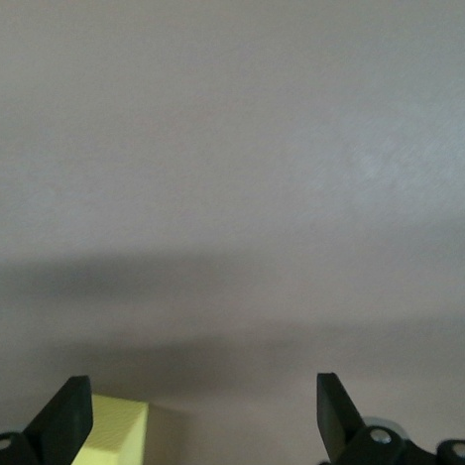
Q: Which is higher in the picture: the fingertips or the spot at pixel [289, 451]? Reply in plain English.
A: In the picture, the fingertips appear higher than the spot at pixel [289, 451].
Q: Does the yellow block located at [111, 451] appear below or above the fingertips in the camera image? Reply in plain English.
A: The yellow block located at [111, 451] appears below the fingertips in the camera image.
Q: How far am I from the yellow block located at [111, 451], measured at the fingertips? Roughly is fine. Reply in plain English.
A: The straight-line distance between the gripper tips and the yellow block located at [111, 451] is 4 inches.
